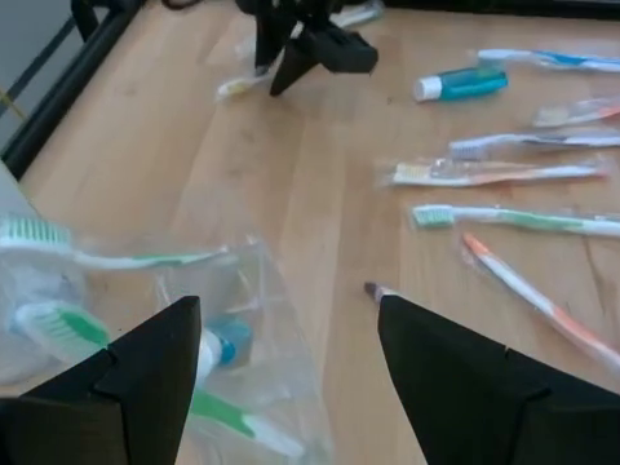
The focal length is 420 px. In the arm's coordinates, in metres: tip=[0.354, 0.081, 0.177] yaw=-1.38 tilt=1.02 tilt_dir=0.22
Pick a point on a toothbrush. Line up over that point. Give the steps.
Toothbrush: at (571, 328)
Where the gripper would land: (281, 452)
Error right in the image ≈ 0.201 m
Error up in the image ≈ 0.073 m
Image right, in the arm's axes = (cos(yaw), sin(yaw)) = (cos(-1.38), sin(-1.38)) = (0.190, -0.982)
Image up, in the arm's axes = (-sin(yaw), cos(yaw)) = (0.982, 0.190)
Move = error right × image right + error up × image up = 0.201 × (0.190, -0.982) + 0.073 × (0.982, 0.190) = (0.110, -0.184) m
Target = tip + move = (0.354, 0.081) + (0.110, -0.184) = (0.464, -0.103) m
Distance to move = √(0.110² + (-0.184)²) = 0.214 m
Lined up before moving (within 0.02 m)? 0.214 ≥ 0.02, so no
